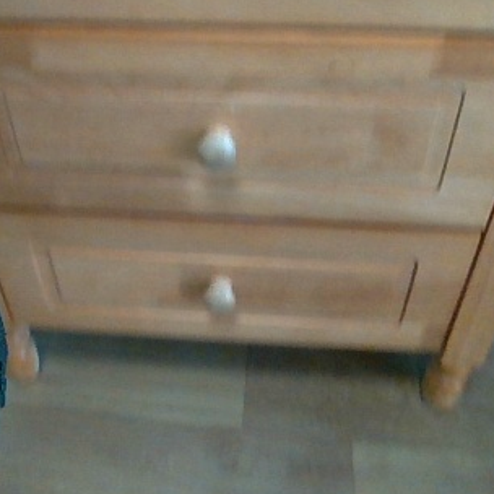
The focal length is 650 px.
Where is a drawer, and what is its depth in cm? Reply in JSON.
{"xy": [265, 124], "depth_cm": 40.3}
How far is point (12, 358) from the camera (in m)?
0.626
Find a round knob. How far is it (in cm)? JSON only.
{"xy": [218, 150], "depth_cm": 40.9}
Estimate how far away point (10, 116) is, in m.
0.417
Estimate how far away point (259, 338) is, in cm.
56.0
